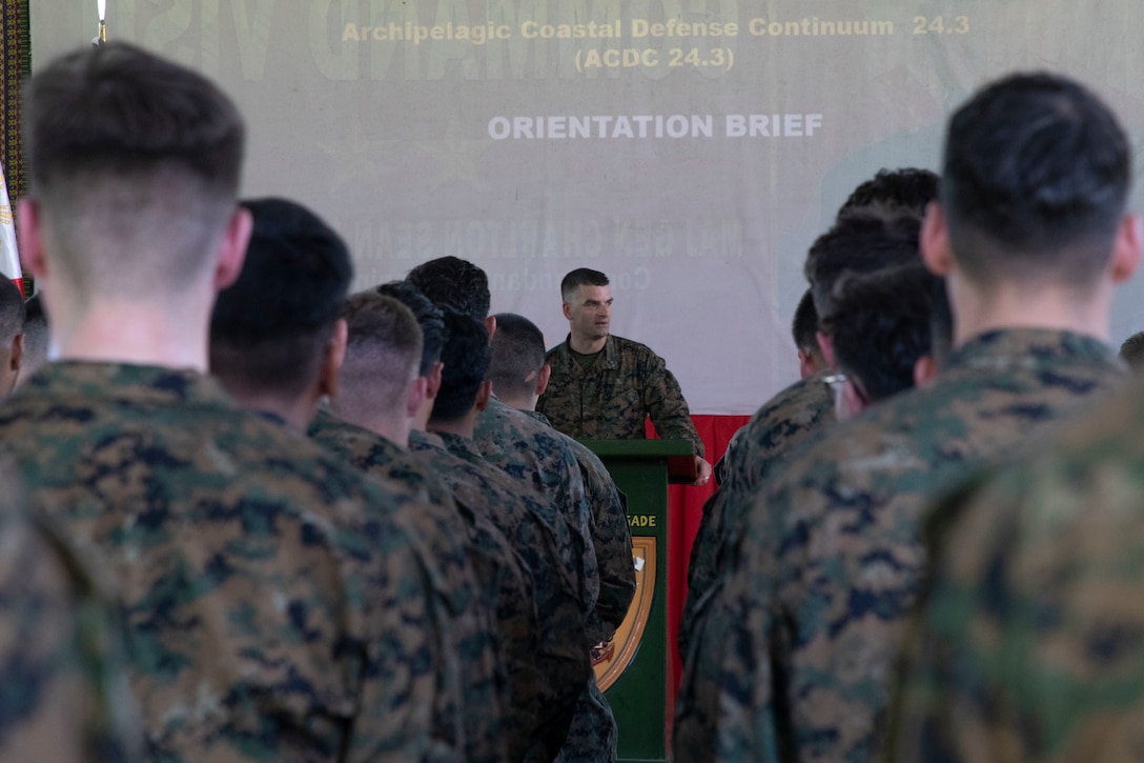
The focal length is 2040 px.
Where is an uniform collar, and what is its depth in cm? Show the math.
Position in the image: (126, 382)
Endpoints: (33, 377), (233, 400)
Span in pixels = √((233 - 33)² + (400 - 377)²) = 201 px
Real span ≈ 17.0 cm
Distance = focal length × real span / span in pixels = 2040 × 17.0 / 201 = 172.5 cm
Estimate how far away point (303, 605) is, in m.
1.716
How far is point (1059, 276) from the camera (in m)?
1.769
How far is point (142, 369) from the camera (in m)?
1.714
